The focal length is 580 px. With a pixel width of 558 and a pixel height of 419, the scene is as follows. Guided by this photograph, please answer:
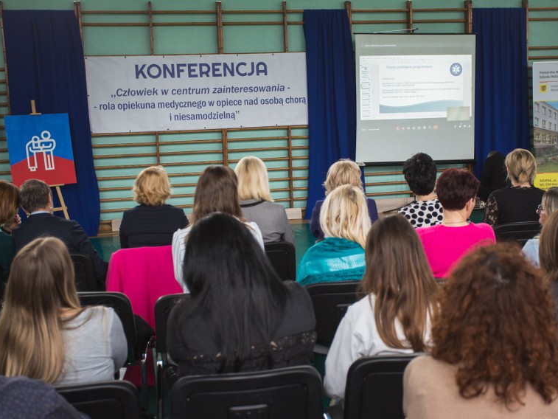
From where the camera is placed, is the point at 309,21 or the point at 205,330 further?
the point at 309,21

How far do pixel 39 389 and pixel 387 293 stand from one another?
118 centimetres

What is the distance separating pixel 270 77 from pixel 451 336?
7.61m

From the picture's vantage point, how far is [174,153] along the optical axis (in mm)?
8571

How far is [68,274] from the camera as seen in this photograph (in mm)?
1887

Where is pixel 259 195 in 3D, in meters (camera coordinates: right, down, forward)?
(-0.14, -0.09, 3.96)

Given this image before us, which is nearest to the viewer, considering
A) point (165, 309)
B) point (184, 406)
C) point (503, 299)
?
point (503, 299)

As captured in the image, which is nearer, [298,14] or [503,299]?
[503,299]

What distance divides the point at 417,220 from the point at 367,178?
558 centimetres

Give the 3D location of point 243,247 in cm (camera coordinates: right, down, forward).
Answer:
(-11, 12, 181)

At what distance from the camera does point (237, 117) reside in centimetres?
852

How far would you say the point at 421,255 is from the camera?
1947 millimetres

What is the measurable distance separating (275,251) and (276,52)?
5.58m

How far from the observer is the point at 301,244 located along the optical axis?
7204 millimetres

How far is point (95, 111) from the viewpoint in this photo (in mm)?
8141

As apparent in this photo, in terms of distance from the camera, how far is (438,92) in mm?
8731

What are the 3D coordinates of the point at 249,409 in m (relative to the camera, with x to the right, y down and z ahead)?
(-0.08, 0.57, 1.64)

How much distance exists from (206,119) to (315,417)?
23.4 feet

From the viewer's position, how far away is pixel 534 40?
9.30 metres

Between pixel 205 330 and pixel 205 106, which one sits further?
pixel 205 106

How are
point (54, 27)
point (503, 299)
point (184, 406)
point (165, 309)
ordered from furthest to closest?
point (54, 27), point (165, 309), point (184, 406), point (503, 299)

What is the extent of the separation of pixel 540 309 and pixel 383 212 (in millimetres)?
8129

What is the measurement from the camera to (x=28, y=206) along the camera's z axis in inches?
144
